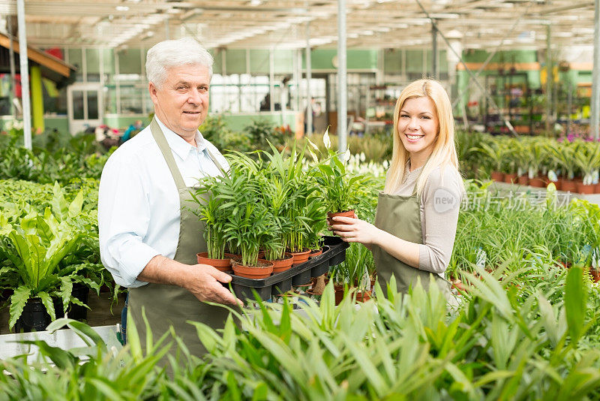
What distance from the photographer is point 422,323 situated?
1.44m

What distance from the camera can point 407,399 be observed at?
44.5 inches

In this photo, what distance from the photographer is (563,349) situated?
143 cm

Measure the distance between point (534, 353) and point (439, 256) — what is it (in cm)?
76

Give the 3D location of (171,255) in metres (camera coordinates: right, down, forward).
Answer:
(-0.41, 0.18, 2.03)

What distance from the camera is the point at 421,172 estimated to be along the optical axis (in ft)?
7.10

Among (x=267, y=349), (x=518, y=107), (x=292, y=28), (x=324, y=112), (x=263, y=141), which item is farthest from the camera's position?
(x=324, y=112)

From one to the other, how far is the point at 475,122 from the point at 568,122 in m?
4.20

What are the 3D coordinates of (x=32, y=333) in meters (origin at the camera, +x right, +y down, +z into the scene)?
(-1.23, 0.61, 2.94)

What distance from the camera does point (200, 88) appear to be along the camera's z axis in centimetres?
202

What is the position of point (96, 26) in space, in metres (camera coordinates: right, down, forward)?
(-4.73, -4.03, 14.84)

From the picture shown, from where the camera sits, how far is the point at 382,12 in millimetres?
13172

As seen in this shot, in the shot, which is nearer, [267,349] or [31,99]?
[267,349]

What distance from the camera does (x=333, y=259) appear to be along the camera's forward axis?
230 centimetres

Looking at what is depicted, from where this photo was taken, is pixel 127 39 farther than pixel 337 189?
Yes

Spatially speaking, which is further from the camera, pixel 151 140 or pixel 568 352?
pixel 151 140

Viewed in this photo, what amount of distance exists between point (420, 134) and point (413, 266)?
439 mm

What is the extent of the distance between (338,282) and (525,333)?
203cm

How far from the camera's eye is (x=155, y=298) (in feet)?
6.73

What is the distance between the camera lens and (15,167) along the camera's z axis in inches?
232

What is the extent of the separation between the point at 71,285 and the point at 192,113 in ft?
4.89

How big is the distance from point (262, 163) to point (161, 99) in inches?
15.1

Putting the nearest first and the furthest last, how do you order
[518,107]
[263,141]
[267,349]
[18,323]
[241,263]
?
[267,349] < [241,263] < [18,323] < [263,141] < [518,107]
